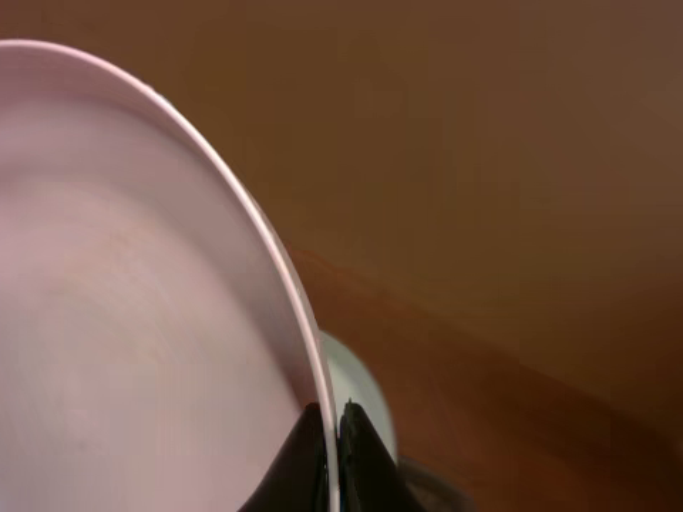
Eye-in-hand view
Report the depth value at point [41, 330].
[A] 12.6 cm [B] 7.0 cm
A
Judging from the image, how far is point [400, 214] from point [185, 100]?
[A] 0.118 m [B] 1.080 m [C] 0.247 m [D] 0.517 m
C
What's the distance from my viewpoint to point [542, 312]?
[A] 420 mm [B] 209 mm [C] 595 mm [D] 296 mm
C
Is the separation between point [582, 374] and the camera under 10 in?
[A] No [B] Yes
A
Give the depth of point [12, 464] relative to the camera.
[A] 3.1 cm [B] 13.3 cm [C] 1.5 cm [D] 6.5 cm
B
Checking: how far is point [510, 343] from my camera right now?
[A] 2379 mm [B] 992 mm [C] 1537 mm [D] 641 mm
D
